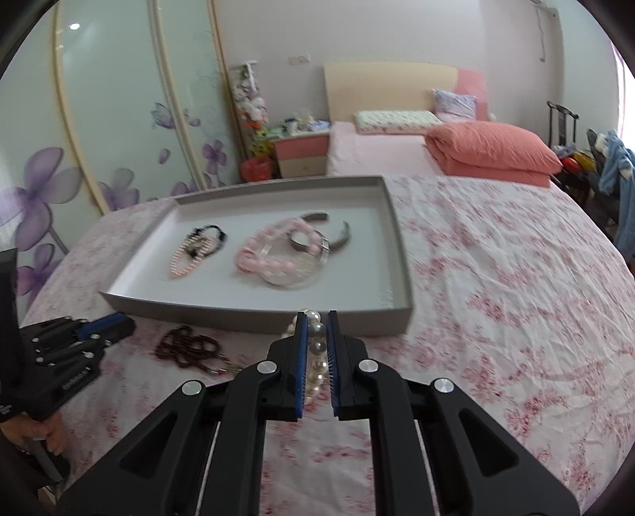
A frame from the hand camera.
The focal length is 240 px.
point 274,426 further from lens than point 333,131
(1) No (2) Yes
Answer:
(1)
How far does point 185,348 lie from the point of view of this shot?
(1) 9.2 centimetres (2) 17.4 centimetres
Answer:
(2)
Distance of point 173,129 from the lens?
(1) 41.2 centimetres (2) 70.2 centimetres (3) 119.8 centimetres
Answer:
(3)
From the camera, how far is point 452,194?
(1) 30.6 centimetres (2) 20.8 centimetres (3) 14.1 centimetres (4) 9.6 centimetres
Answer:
(1)
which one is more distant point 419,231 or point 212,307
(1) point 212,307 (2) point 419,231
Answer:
(2)
